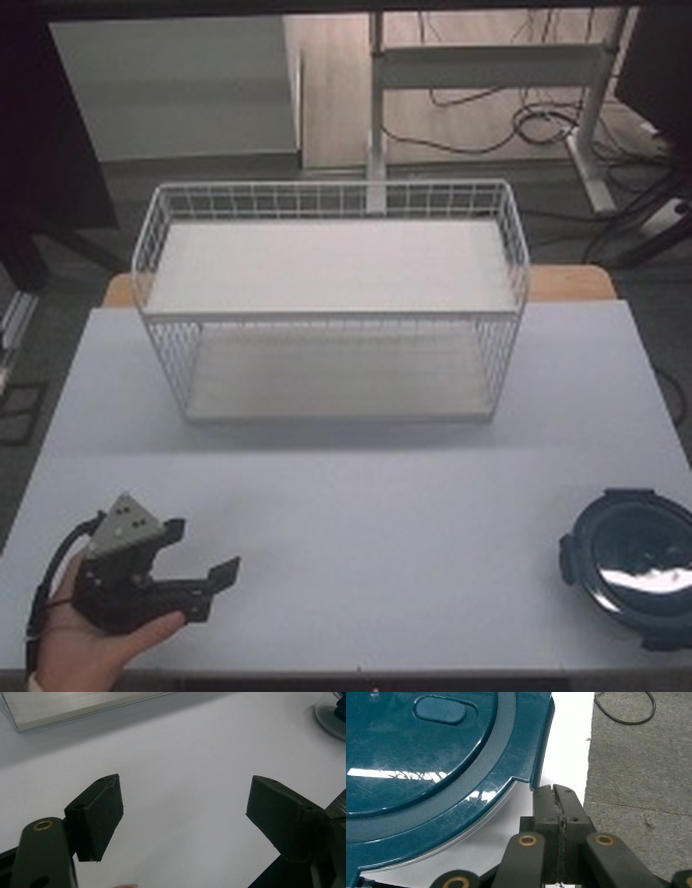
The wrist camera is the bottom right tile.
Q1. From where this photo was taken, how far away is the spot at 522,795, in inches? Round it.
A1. 7 in

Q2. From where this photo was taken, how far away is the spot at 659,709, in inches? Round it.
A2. 37 in

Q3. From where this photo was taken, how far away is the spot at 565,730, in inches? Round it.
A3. 7 in

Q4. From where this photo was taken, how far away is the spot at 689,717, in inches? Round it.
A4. 37 in

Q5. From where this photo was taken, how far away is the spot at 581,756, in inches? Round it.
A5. 7 in

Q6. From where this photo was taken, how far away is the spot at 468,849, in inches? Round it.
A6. 6 in

